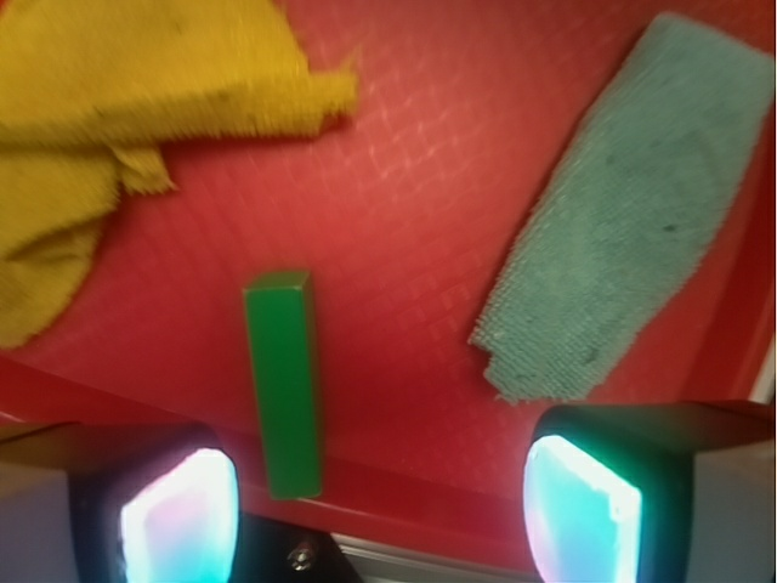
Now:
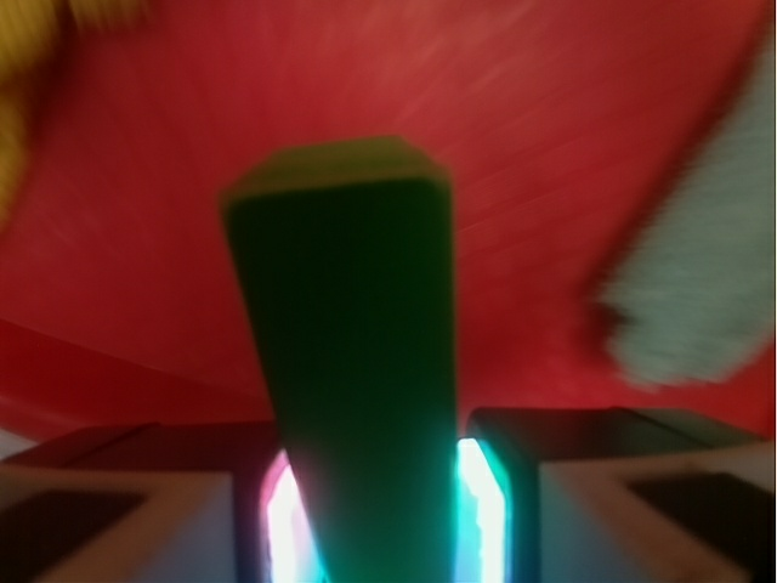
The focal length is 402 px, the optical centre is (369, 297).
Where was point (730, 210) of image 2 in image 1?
[546, 274]
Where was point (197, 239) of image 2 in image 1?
[198, 316]
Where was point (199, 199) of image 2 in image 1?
[200, 290]
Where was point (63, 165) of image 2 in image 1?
[114, 271]
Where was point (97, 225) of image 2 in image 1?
[133, 309]
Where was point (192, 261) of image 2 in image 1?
[194, 331]
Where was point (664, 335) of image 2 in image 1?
[521, 365]
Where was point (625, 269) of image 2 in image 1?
[479, 319]
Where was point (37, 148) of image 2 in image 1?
[97, 261]
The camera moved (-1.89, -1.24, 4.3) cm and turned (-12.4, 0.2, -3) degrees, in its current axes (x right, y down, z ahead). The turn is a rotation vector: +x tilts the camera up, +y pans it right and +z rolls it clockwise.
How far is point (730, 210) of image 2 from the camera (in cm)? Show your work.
Same point in image 1: (546, 274)
Lens distortion: too large to triangulate
Depth ≈ 7.6 cm
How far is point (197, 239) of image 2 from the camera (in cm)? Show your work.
Same point in image 1: (198, 316)
Lens distortion: small
With the camera's turn undone = (198, 316) rotated by (12.4, -0.2, 3) degrees = (195, 219)
Parallax in y = 219 − 239 = -20 px
Pixels from centre = 219 − 297 = -78 px
Depth = (focal length × move down − pixels from centre × move ahead) / parallax = (402 × (-1.24) − (-78) × 4.3) / (-20) = (-498.48 − (-335.4)) / (-20) = -163.08 / (-20) = 8.2 cm
